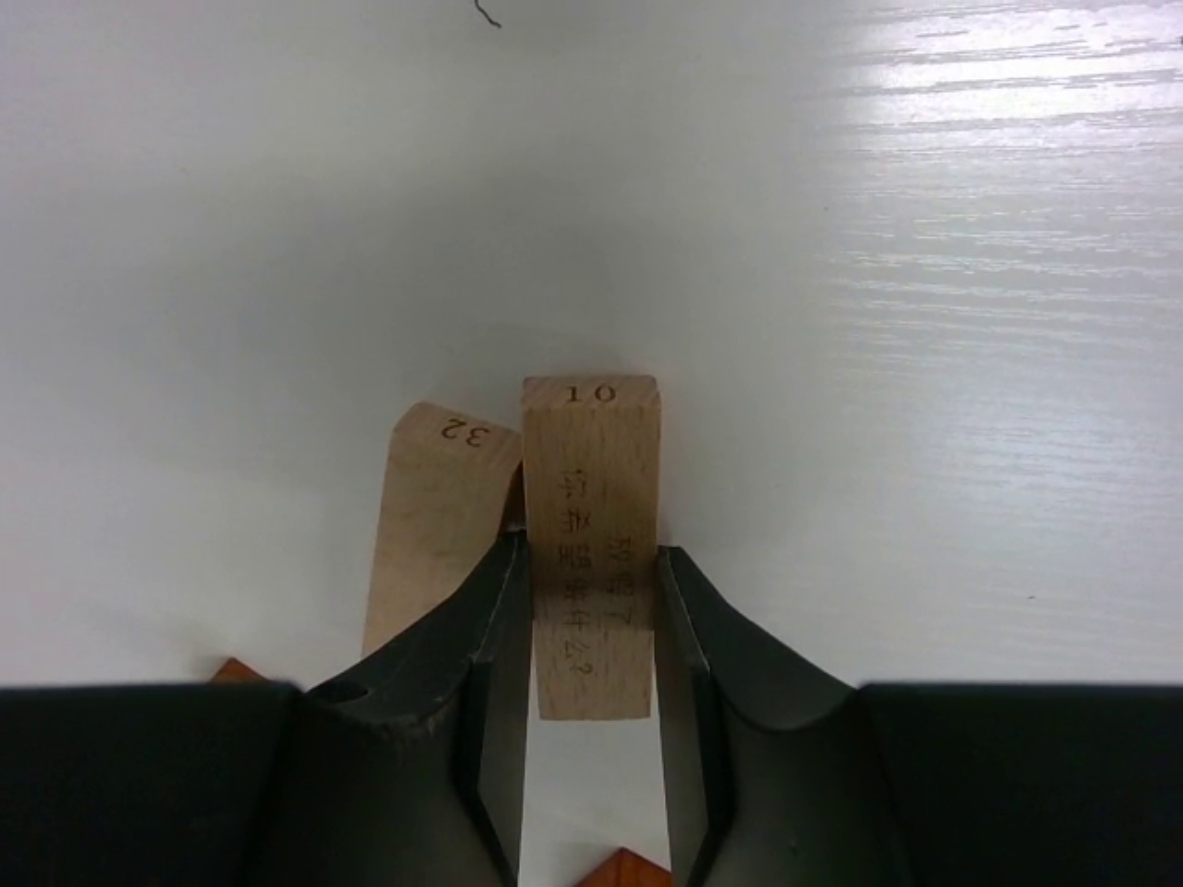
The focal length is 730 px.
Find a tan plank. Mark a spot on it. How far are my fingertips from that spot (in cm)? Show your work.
Where the fingertips would meet: pixel (591, 558), depth ≈ 14.9 cm
Tan plank: pixel (588, 429), depth ≈ 12.5 cm
Forward = object depth - fingertip depth = 12.5 - 14.9 = -2.4 cm
Right of the fingertips ≈ 0.0 cm
Down from the fingertips ≈ -2.5 cm
Straight-line distance = sqrt(forward^2 + right^2 + down^2) = sqrt((-2.4)^2 + 0.0^2 + (-2.5)^2) = 3.5 cm
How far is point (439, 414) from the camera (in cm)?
14.5
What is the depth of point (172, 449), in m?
0.16
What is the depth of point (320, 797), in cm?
4.2
